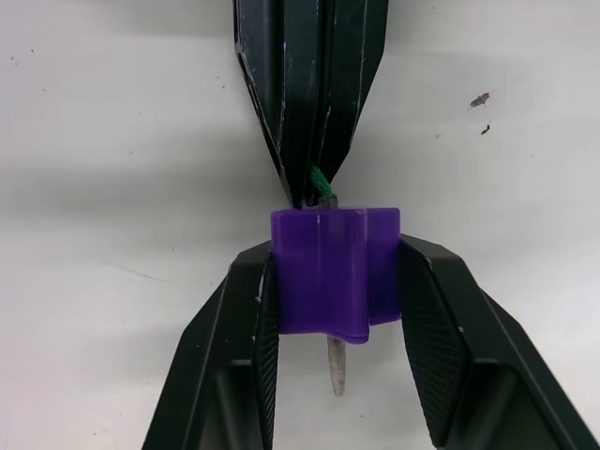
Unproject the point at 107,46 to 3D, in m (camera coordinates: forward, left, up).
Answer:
(0.095, 0.051, 0.046)

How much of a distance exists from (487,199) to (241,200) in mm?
78

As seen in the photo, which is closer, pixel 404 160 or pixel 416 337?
pixel 416 337

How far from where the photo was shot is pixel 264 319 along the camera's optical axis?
0.068 meters

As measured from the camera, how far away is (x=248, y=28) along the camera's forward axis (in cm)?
7.6

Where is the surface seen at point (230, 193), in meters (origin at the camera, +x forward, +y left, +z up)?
(0.102, 0.020, 0.008)

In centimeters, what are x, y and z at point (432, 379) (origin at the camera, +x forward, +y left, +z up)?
(7.2, -2.6, -3.1)

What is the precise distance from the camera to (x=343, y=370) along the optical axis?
0.095m

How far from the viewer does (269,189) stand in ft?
0.339

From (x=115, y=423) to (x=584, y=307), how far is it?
15.3cm

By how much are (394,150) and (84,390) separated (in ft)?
0.357

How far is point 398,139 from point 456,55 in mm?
34

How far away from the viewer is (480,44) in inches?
4.60

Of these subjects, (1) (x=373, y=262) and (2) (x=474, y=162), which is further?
(2) (x=474, y=162)

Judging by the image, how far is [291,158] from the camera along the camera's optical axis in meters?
0.088

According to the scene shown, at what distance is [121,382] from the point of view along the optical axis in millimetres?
98

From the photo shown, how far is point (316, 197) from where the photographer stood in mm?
97

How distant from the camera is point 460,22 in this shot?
0.115 meters

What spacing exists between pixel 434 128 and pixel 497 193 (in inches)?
1.19

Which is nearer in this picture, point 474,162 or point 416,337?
point 416,337
